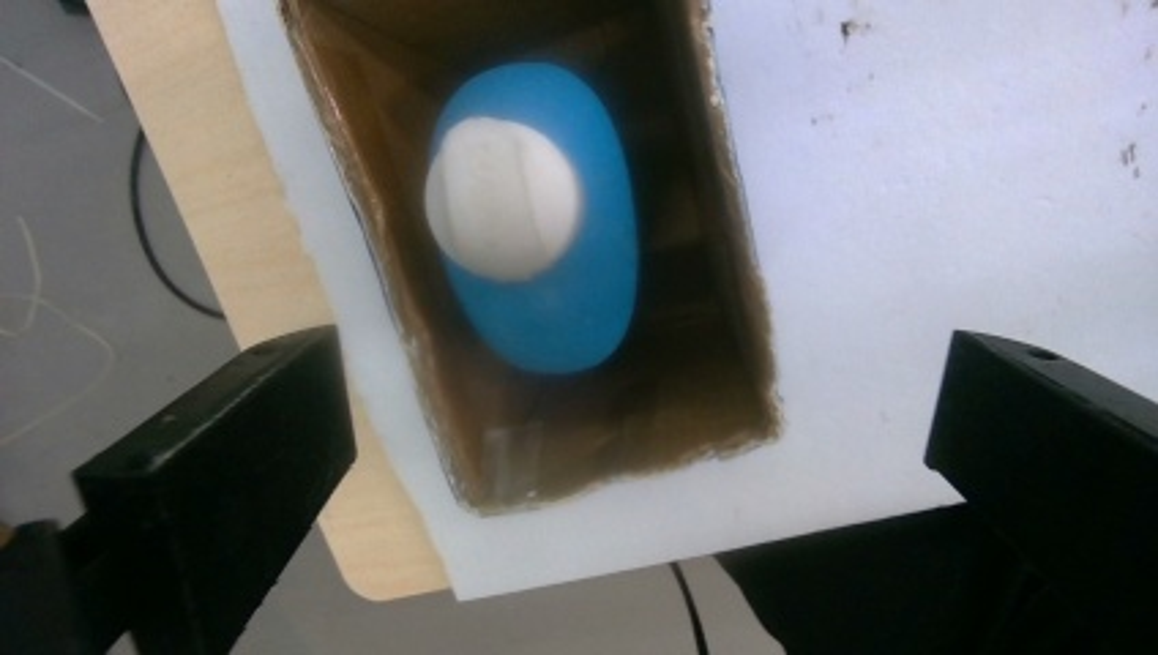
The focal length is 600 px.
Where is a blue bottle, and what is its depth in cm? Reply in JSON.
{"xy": [583, 290], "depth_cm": 14.8}
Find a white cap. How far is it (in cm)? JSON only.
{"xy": [503, 200], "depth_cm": 11.7}
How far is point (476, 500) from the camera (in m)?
0.18
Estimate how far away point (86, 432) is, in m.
1.20
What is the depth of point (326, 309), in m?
0.36
